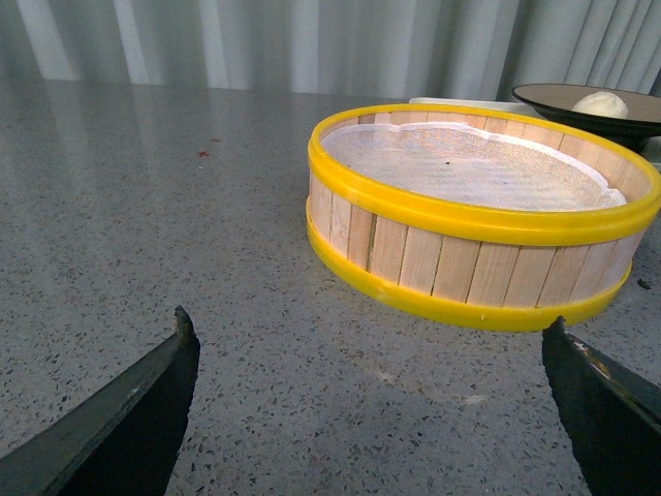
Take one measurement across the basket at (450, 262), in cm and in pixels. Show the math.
Actual size ≈ 18.1 cm
Edges: (310, 188), (636, 246)
Apparent size = √((636 - 310)² + (246 - 188)²) = 331 px
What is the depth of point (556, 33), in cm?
65.2
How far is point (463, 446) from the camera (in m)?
0.157
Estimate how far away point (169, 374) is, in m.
0.082
